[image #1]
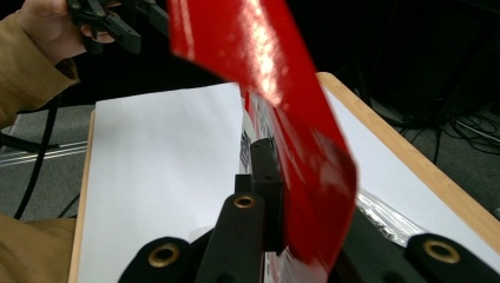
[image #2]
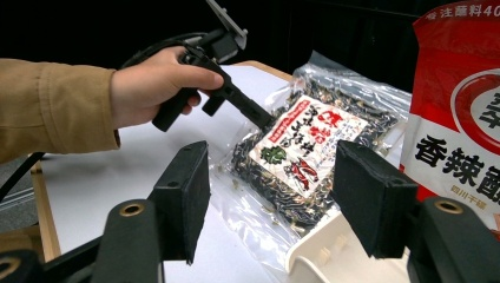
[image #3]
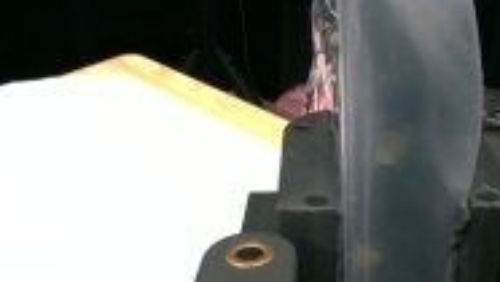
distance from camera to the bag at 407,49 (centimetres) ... 6.8
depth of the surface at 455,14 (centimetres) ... 6.7
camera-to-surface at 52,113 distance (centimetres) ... 67.5
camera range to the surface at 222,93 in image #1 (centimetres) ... 57.4
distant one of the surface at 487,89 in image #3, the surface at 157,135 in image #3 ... surface at 487,89 in image #3
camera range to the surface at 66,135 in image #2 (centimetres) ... 26.7
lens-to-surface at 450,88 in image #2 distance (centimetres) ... 21.2
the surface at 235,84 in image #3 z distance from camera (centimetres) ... 180.6
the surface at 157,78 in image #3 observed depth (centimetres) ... 78.4
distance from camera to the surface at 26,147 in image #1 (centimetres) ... 124.4
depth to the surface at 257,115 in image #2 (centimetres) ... 32.3
